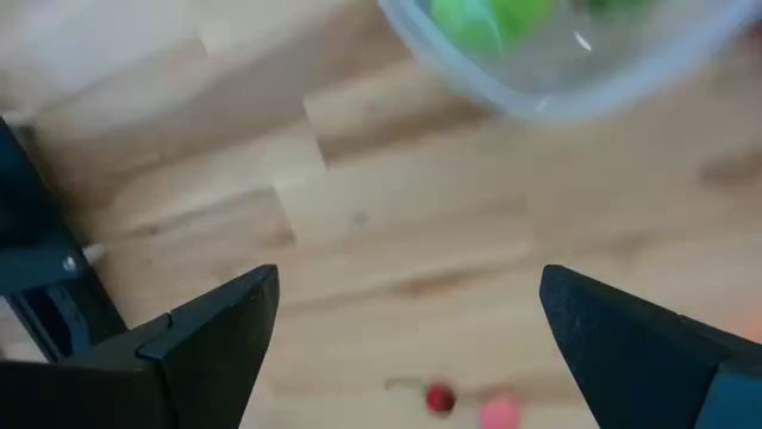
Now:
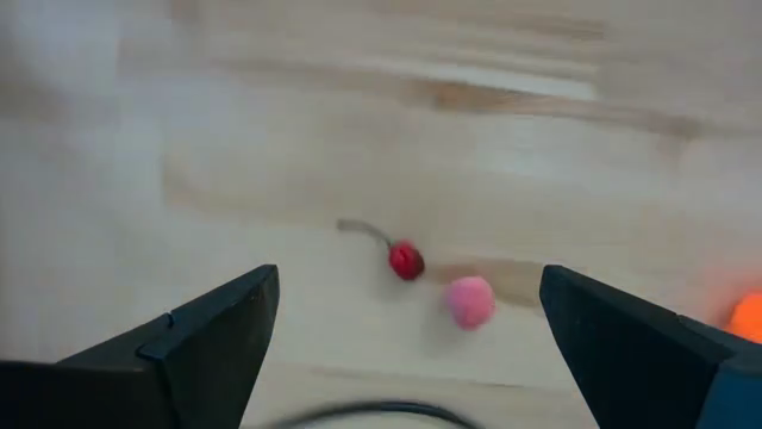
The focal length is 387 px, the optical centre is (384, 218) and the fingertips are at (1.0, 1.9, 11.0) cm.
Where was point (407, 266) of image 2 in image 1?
[442, 402]
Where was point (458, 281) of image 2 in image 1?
[491, 401]
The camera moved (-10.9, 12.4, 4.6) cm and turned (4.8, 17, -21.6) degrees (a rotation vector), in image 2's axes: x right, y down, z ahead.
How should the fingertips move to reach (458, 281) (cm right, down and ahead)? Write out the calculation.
Same point in image 1: (491, 401)
Lens distortion: small
Corrected for the turn = (491, 401) rotated by (-4.8, -17, 21.6) degrees = (295, 446)
Parallax in y = 446 - 281 = 165 px
Pixels from centre = 446 - 218 = 228 px
Depth = (focal length * move down - pixels from centre * move ahead) / parallax = (387 * 12.4 - 228 * 4.6) / 165 = (4798.8 - 1048.8) / 165 = 3750 / 165 = 22.7 cm
Right of the camera = (x - centre x) * depth / focal length = (458 - 384) * 22.7 / 387 = 4.3 cm
Down from the camera = (y - centre y) * depth / focal length = (281 - 218) * 22.7 / 387 = 3.7 cm
Offset = (right, down, depth) - fingertips = (4.3, 3.7, 22.7) - (1.0, 1.9, 11.0) = (3.3, 1.8, 11.7) cm
Between the fingers? no
